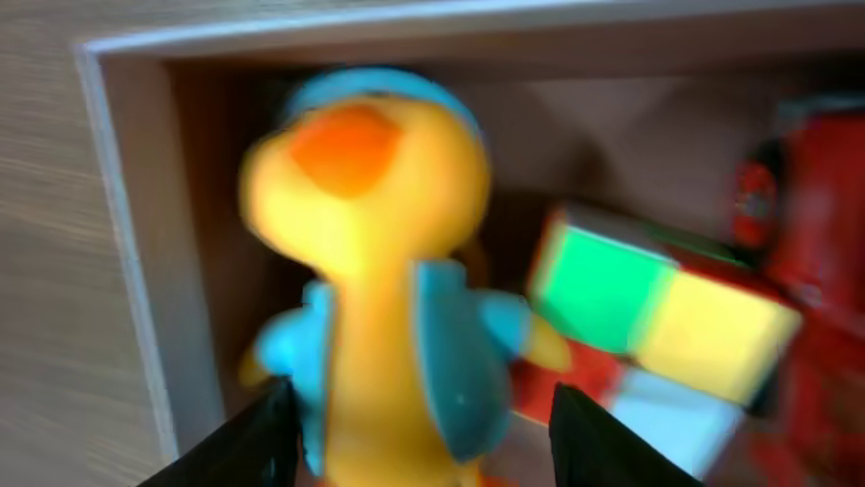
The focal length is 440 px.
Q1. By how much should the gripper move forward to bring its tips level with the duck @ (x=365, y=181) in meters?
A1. 0.008m along the approach axis.

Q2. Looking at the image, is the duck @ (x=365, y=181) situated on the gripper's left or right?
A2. Going by the photo, left.

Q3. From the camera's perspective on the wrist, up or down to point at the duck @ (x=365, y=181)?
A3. Up.

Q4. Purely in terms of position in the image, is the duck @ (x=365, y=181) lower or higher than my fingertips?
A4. In the image, the duck @ (x=365, y=181) appears higher than the fingertips.

